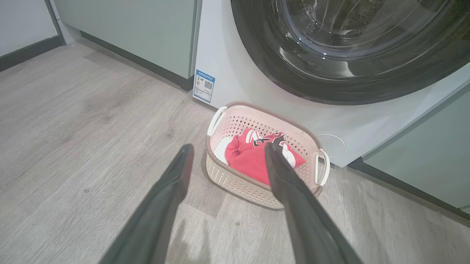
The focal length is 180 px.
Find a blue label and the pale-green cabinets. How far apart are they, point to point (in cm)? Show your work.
Blue label: at (203, 86), depth ≈ 62.0 cm
Pale-green cabinets: at (147, 33), depth ≈ 56.8 cm
Offset in the image plane ≈ 23.8 cm
Depth offset = 62.0 − 56.8 = 5.2 cm
Distance = √(offset in the image plane² + depth offset²) = √(23.8² + 5.2²) = 24.4 cm
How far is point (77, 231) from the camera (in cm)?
37.1
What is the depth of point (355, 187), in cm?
65.3
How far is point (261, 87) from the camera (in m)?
0.536
